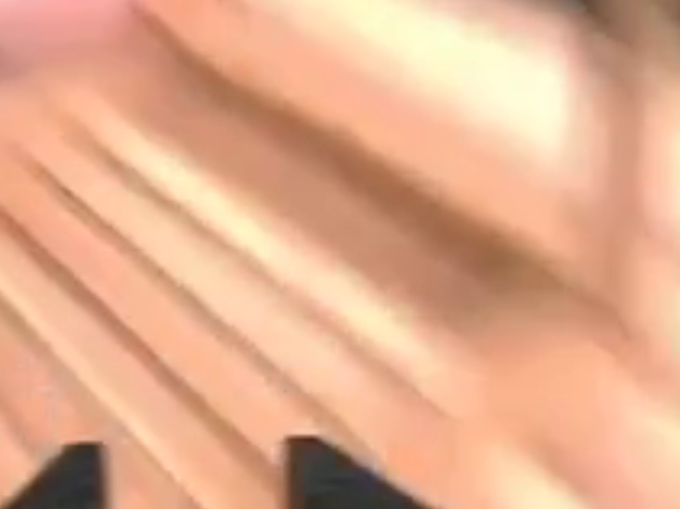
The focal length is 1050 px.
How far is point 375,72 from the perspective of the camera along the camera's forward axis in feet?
1.399

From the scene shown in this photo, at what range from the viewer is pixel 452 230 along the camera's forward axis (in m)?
0.374

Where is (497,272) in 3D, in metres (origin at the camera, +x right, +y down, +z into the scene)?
(0.048, 0.006, 0.361)

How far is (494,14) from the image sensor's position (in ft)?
1.456

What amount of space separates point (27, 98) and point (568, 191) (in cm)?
22.0

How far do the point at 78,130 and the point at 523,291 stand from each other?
0.188 m

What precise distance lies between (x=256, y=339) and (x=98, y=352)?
0.054 metres

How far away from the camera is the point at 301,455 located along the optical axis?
0.336 ft

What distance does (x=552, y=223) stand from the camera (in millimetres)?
372

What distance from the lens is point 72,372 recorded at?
0.347m

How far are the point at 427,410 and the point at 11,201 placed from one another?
18.4 centimetres

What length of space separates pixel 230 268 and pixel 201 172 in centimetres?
5.0

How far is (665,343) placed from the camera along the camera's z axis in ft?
1.106

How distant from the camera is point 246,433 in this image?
0.326m

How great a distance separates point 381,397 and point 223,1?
0.697ft

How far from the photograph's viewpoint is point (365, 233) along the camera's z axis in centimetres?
37.6

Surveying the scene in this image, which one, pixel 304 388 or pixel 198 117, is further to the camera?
pixel 198 117

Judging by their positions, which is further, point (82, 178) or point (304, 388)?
point (82, 178)

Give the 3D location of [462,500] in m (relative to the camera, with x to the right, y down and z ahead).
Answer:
(0.033, 0.070, 0.308)

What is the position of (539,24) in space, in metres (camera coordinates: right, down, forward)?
(0.073, -0.088, 0.437)
